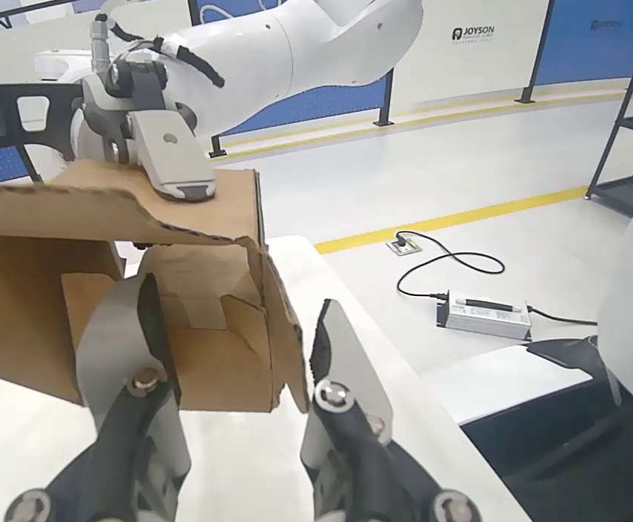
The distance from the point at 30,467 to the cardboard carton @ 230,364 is 32 cm.
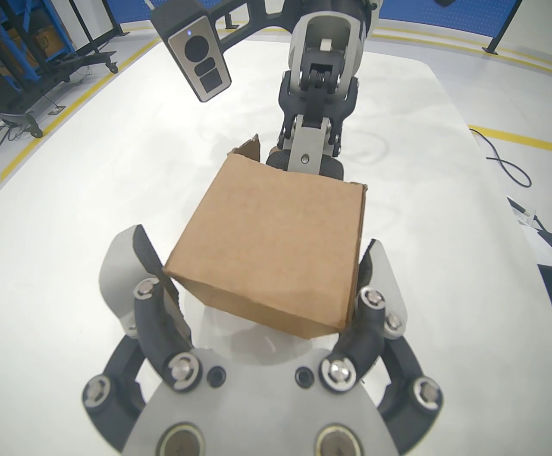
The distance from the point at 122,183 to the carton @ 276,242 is 21 cm.
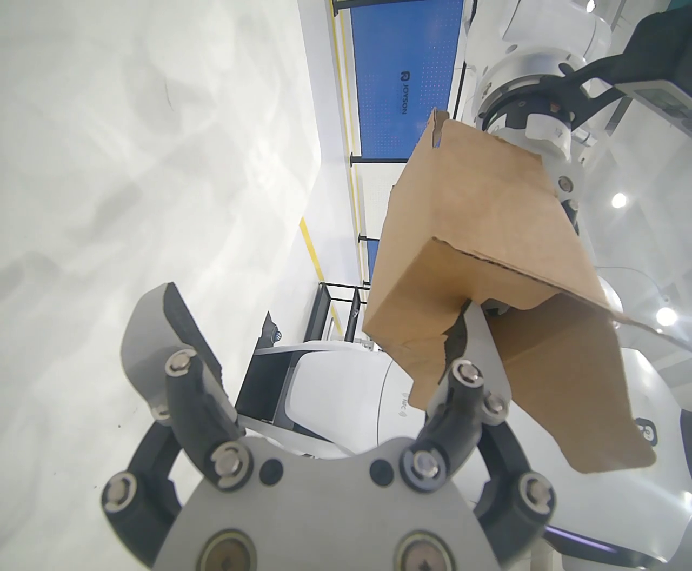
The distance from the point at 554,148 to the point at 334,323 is 320 cm.
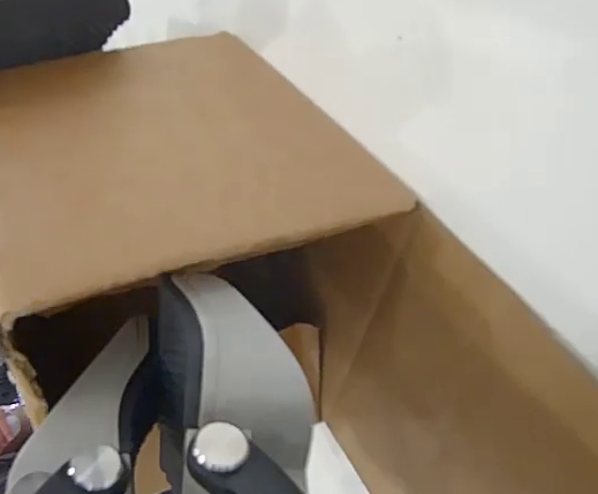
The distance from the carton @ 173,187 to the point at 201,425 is 5 cm.
